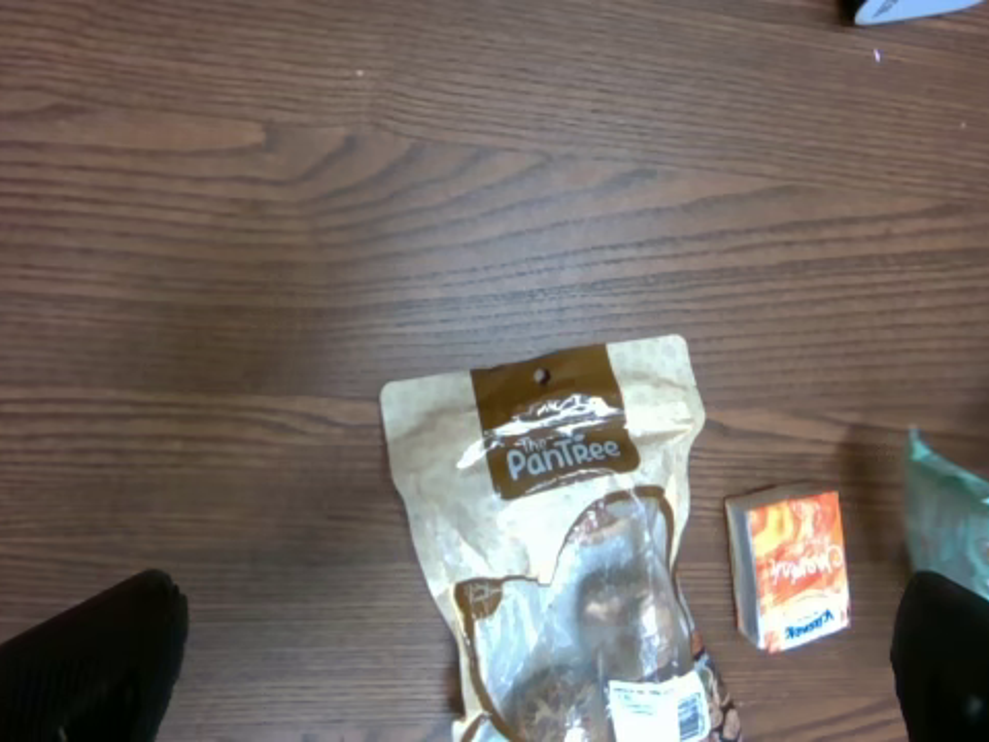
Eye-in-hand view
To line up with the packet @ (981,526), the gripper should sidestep right.
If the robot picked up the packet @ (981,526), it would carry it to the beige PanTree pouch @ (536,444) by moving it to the left in the frame.
